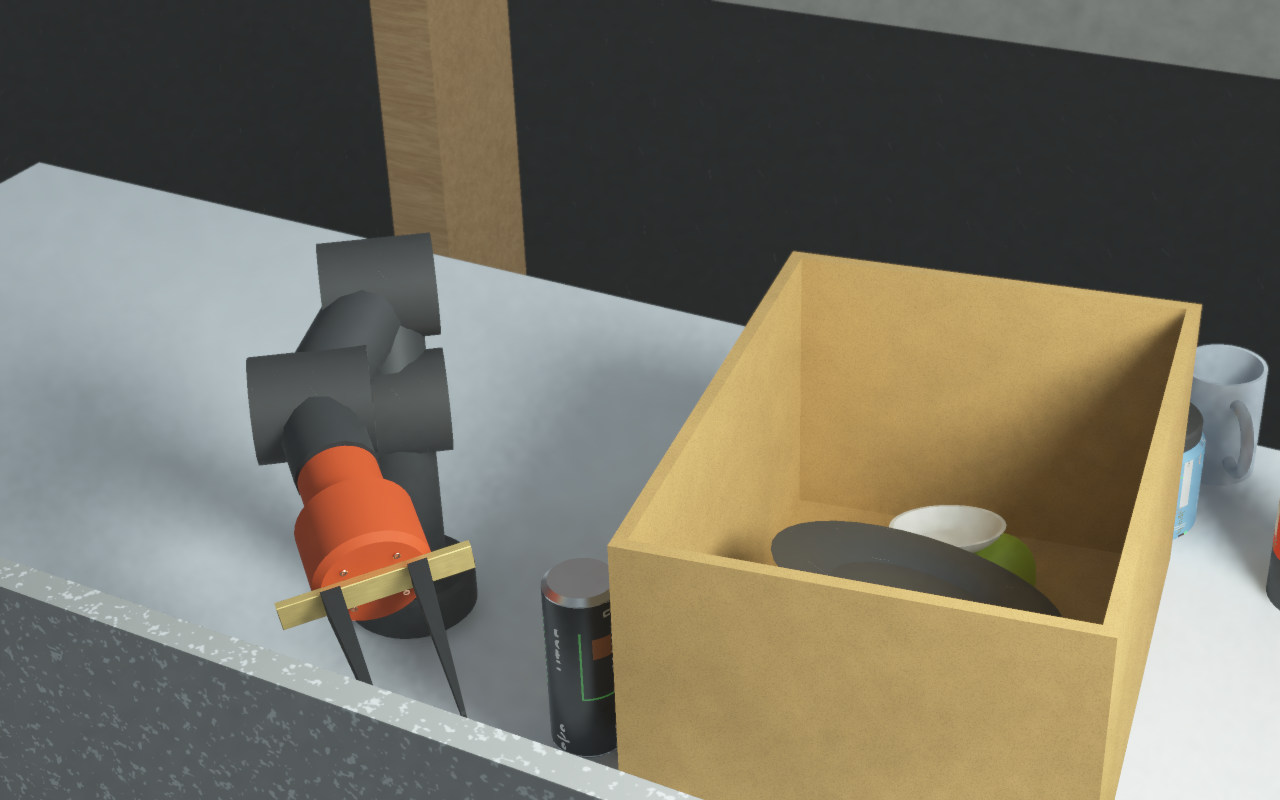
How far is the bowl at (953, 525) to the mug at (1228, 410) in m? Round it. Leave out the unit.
0.3
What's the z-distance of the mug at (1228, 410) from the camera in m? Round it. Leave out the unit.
1.6
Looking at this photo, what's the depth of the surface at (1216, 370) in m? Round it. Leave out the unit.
1.7
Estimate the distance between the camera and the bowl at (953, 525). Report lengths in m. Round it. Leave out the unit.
1.5
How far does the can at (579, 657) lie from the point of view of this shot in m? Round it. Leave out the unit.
1.3
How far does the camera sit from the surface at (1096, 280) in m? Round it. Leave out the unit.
3.7
